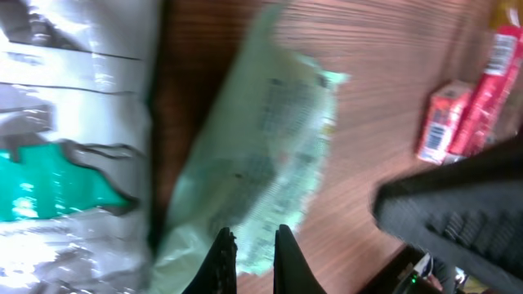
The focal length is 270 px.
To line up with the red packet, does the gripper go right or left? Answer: right
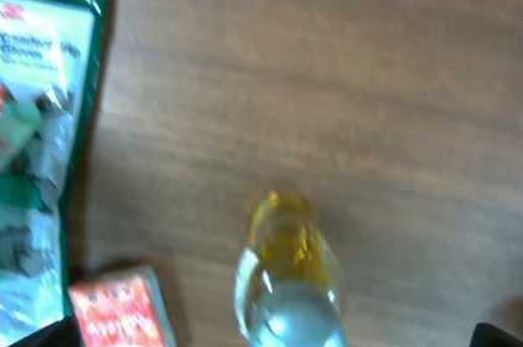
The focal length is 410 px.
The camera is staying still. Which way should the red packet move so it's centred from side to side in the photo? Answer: right
